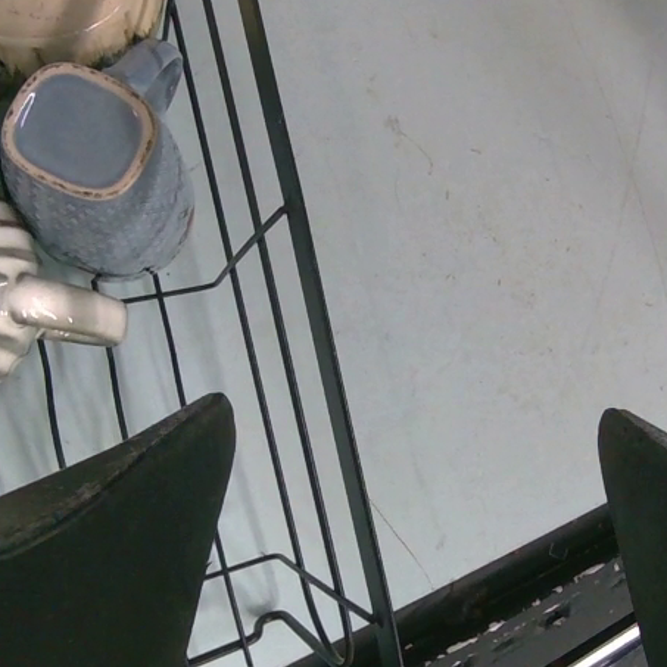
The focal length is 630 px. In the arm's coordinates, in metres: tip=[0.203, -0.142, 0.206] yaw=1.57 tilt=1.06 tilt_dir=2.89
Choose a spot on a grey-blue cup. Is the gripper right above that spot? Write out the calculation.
Grey-blue cup: at (93, 170)
Spot straight below the gripper: (352, 425)
Offset right in the picture ≈ -0.077 m
Offset up in the picture ≈ 0.083 m
Picture right, in the arm's axes = (cos(yaw), sin(yaw)) = (cos(1.57), sin(1.57)) = (0.001, 1.000)
Picture up, in the arm's axes = (-sin(yaw), cos(yaw)) = (-1.000, 0.001)
Move = offset right * picture right + offset up * picture up = -0.077 * (0.001, 1.000) + 0.083 * (-1.000, 0.001) = (-0.083, -0.077) m
Goal = tip + move = (0.203, -0.142) + (-0.083, -0.077) = (0.120, -0.219) m
Length of the move = sqrt((-0.083)^2 + (-0.077)^2) = 0.113 m
Lined up (within 0.02 m)? 0.113 >= 0.02, so no
